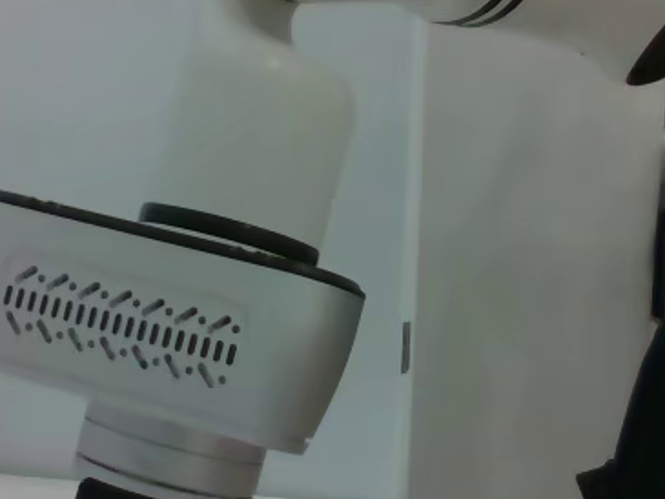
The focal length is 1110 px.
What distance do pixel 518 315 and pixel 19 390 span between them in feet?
3.571

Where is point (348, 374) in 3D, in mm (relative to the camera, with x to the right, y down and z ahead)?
(14, 103, 915)

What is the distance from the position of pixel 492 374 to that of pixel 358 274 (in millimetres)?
989

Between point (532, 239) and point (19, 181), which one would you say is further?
point (532, 239)

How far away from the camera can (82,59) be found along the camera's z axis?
92.8 centimetres

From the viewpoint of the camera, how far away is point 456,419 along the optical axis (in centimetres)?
184.6

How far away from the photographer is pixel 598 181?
1896mm

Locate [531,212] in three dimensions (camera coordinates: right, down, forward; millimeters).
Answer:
(329, -61, 1879)

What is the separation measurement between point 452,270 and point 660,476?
2.877 feet

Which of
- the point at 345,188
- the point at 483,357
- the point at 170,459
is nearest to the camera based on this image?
the point at 170,459

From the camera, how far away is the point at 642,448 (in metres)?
1.009

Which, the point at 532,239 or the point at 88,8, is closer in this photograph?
the point at 88,8

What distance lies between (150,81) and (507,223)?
3.444 ft

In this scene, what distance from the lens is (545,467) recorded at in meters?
1.866

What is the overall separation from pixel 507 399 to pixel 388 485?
96.9 cm

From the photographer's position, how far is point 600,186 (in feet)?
6.222

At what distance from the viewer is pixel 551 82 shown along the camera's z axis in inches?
74.51

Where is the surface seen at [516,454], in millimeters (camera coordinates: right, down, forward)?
(305, 341, 1858)

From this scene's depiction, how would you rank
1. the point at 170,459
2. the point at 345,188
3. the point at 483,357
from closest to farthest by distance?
1. the point at 170,459
2. the point at 345,188
3. the point at 483,357

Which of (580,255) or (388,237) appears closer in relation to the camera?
(388,237)

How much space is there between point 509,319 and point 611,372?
195 mm

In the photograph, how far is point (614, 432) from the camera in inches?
74.33

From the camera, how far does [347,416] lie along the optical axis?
919 mm
